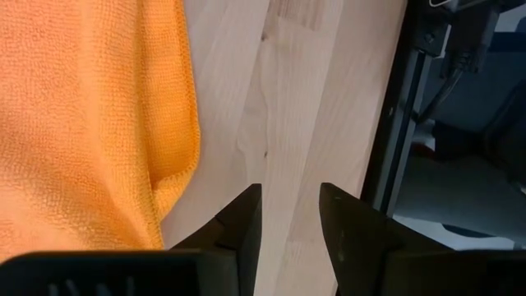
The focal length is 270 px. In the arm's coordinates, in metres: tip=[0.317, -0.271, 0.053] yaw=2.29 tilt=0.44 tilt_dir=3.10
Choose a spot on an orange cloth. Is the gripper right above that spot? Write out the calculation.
Orange cloth: at (99, 127)
Going straight down, the gripper lands at: (253, 178)
Error right in the picture ≈ -0.080 m
Error up in the picture ≈ 0.030 m
Picture right, in the arm's axes = (cos(yaw), sin(yaw)) = (cos(2.29), sin(2.29)) = (-0.659, 0.752)
Picture up, in the arm's axes = (-sin(yaw), cos(yaw)) = (-0.752, -0.659)
Move = error right * picture right + error up * picture up = -0.080 * (-0.659, 0.752) + 0.030 * (-0.752, -0.659) = (0.030, -0.080) m
New position = tip + move = (0.317, -0.271) + (0.030, -0.080) = (0.347, -0.351) m
Length of the move = sqrt(0.030^2 + (-0.080)^2) = 0.085 m
Lined up (within 0.02 m)? 0.085 >= 0.02, so no
